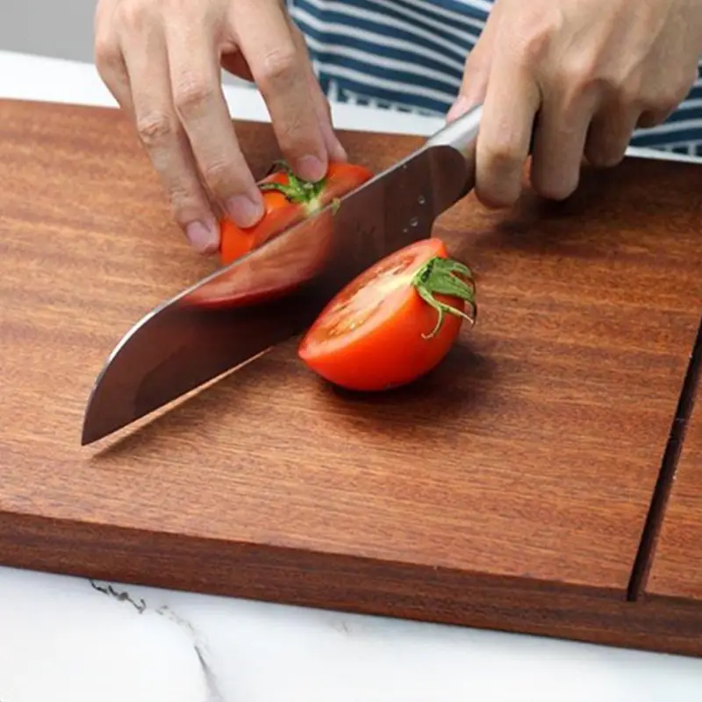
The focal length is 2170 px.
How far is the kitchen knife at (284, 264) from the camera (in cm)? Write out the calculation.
Edges: (83, 415), (473, 168)
Real size across the line of sight ≈ 16.8 cm
Apparent size = √((473 − 83)² + (415 − 168)²) = 462 px
Depth = focal length × real size / apparent size = 2170 × 16.8 / 462 = 78.9 cm
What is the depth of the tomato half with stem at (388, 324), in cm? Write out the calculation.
Edges: (331, 382), (459, 261)
Real size across the line of sight ≈ 6.1 cm
Apparent size = √((459 − 331)² + (382 − 261)²) = 176 px
Depth = focal length × real size / apparent size = 2170 × 6.1 / 176 = 75.2 cm
